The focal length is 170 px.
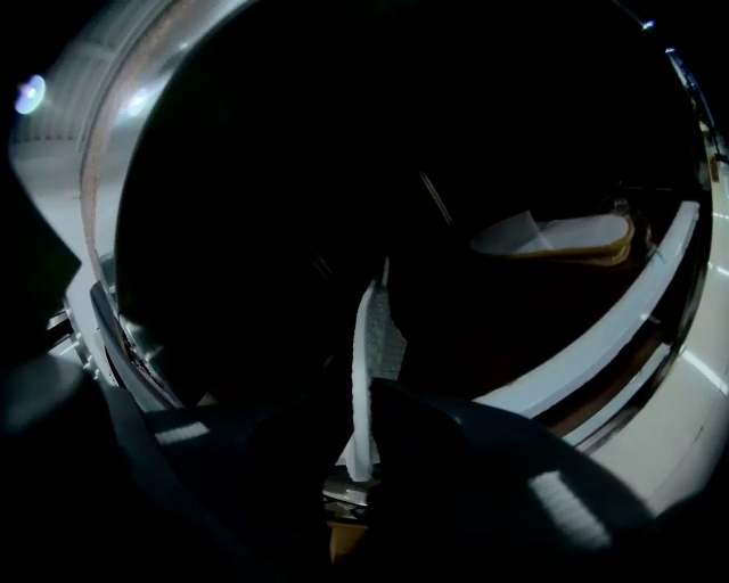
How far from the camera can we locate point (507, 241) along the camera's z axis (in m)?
0.213

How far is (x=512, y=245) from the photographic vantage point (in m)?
0.203

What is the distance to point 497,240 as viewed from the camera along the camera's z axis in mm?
234

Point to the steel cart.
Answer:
[621, 326]

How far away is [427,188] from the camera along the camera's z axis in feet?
1.208

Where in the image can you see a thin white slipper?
(367, 343)

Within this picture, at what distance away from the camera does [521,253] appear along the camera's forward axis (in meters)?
0.186
